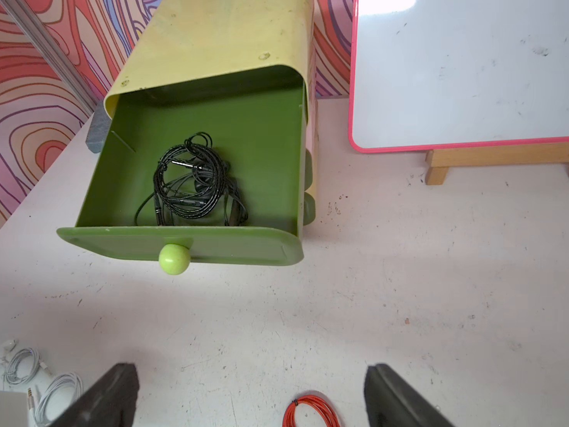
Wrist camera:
The lateral move that lines the hand up with the round green knob @ (174, 253) is 6.3 cm to the left.
The along-axis distance from the fingertips to the round green knob @ (174, 253) works out to 10.5 cm.
